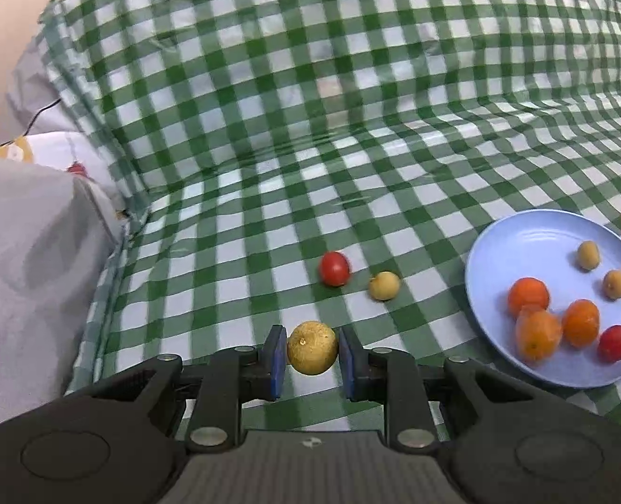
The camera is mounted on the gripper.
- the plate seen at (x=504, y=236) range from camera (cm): 31.3
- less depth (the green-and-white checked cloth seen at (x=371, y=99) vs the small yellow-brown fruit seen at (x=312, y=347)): small yellow-brown fruit
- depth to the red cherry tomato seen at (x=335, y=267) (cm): 33.1
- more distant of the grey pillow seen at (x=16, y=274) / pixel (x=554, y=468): grey pillow seen at (x=16, y=274)
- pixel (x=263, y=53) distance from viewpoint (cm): 45.2
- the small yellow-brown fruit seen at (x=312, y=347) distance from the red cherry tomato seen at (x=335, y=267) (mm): 201
